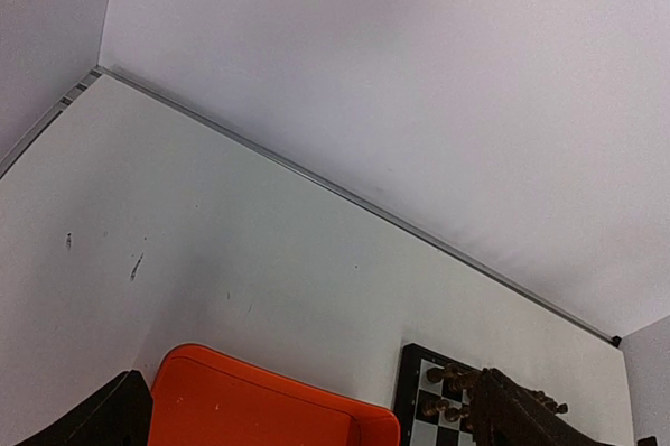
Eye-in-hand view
gripper-frame offset to the orange tray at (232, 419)?
6.0 cm to the left, then 17.3 cm down, then 10.0 cm forward
